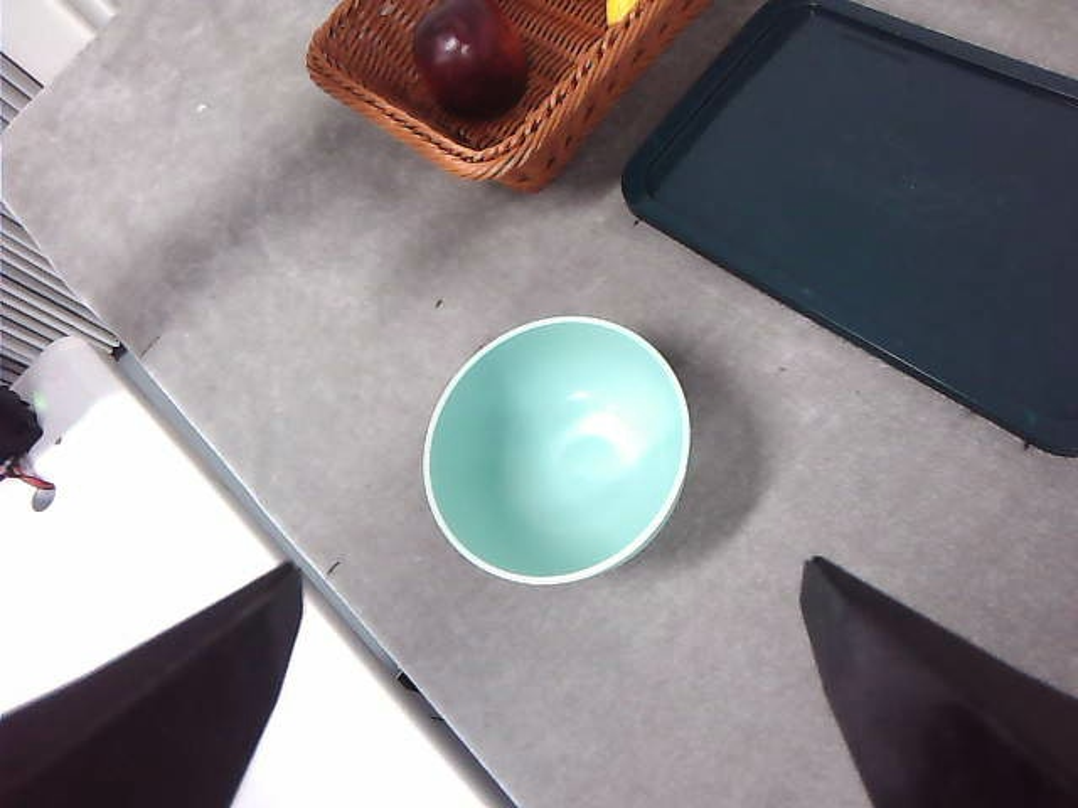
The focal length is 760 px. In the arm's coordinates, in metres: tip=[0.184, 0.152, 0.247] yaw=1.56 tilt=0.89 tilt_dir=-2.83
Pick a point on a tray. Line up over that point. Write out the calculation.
Tray: pixel (876, 201)
Spot straight below the gripper: (744, 703)
Offset right in the picture ≈ 0.087 m
Offset up in the picture ≈ 0.226 m
Picture right, in the arm's axes = (cos(yaw), sin(yaw)) = (cos(1.56), sin(1.56)) = (0.011, 1.000)
Picture up, in the arm's axes = (-sin(yaw), cos(yaw)) = (-1.000, 0.011)
Move = offset right × picture right + offset up × picture up = 0.087 × (0.011, 1.000) + 0.226 × (-1.000, 0.011) = (-0.225, 0.089) m
Target = tip + move = (0.184, 0.152) + (-0.225, 0.089) = (-0.041, 0.241) m
Length of the move = √((-0.225)² + 0.089²) = 0.242 m
Lined up to begin with (within 0.02 m)? 0.242 ≥ 0.02, so no
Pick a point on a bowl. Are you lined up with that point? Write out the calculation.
Bowl: pixel (560, 448)
Spot straight below the gripper: (744, 703)
Offset right in the picture ≈ -0.076 m
Offset up in the picture ≈ 0.118 m
Picture right, in the arm's axes = (cos(yaw), sin(yaw)) = (cos(1.56), sin(1.56)) = (0.011, 1.000)
Picture up, in the arm's axes = (-sin(yaw), cos(yaw)) = (-1.000, 0.011)
Move = offset right × picture right + offset up × picture up = -0.076 × (0.011, 1.000) + 0.118 × (-1.000, 0.011) = (-0.119, -0.075) m
Target = tip + move = (0.184, 0.152) + (-0.119, -0.075) = (0.065, 0.077) m
Length of the move = √((-0.119)² + (-0.075)²) = 0.141 m
Lined up (within 0.02 m)? 0.141 ≥ 0.02, so no
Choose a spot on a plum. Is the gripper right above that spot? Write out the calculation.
Plum: pixel (470, 53)
Spot straight below the gripper: (744, 703)
Offset right in the picture ≈ -0.111 m
Offset up in the picture ≈ 0.343 m
Picture right, in the arm's axes = (cos(yaw), sin(yaw)) = (cos(1.56), sin(1.56)) = (0.011, 1.000)
Picture up, in the arm's axes = (-sin(yaw), cos(yaw)) = (-1.000, 0.011)
Move = offset right × picture right + offset up × picture up = -0.111 × (0.011, 1.000) + 0.343 × (-1.000, 0.011) = (-0.344, -0.107) m
Target = tip + move = (0.184, 0.152) + (-0.344, -0.107) = (-0.160, 0.045) m
Length of the move = √((-0.344)² + (-0.107)²) = 0.360 m
Lined up (within 0.02 m)? 0.360 ≥ 0.02, so no
